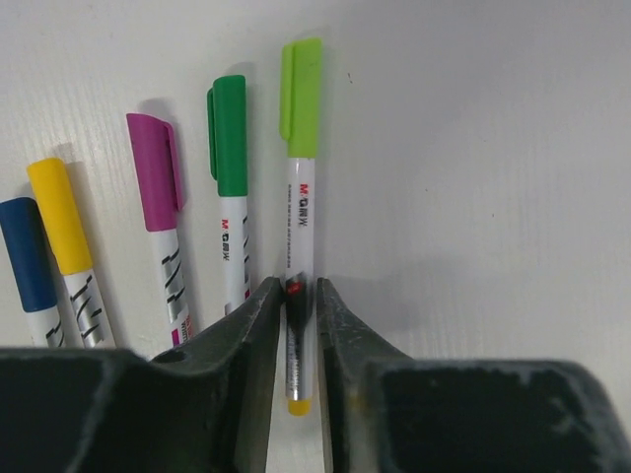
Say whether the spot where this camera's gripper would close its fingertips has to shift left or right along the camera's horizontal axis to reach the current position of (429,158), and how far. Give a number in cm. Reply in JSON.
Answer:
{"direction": "right", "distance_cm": 4.2}

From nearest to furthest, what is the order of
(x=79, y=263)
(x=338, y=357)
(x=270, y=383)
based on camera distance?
(x=338, y=357) < (x=270, y=383) < (x=79, y=263)

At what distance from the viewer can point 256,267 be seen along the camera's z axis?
0.15m

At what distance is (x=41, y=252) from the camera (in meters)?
0.14

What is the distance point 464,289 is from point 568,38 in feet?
0.33

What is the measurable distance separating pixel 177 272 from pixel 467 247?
11.1cm

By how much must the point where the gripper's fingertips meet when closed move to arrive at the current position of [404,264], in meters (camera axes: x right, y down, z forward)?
(0.034, -0.009, 0.001)

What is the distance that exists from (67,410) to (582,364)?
0.607ft

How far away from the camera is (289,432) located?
0.524 ft

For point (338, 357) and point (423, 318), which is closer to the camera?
point (338, 357)

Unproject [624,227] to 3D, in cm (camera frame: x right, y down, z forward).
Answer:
(12.1, -0.5, 14.9)

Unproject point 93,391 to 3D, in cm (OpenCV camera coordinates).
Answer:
(-1.8, 1.3, 3.2)

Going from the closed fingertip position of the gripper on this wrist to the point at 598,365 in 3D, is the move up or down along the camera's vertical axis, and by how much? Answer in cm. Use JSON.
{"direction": "down", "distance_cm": 3.3}

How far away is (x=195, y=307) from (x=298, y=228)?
0.172 ft

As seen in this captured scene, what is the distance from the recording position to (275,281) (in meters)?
0.14

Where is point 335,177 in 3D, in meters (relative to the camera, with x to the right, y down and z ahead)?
(0.008, -0.023, 0.145)

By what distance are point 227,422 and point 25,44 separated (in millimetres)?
154

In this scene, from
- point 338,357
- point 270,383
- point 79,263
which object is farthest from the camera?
point 79,263

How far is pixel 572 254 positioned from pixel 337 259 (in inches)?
3.65

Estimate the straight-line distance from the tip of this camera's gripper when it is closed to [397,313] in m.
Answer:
0.03

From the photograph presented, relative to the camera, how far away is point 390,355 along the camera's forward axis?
3.02 inches

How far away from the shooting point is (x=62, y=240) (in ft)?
0.46

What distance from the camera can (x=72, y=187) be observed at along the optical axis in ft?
0.47

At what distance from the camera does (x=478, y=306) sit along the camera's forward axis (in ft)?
0.50

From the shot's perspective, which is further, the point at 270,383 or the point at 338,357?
the point at 270,383

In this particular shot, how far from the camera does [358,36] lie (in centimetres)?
13.8

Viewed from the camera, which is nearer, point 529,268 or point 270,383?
point 270,383
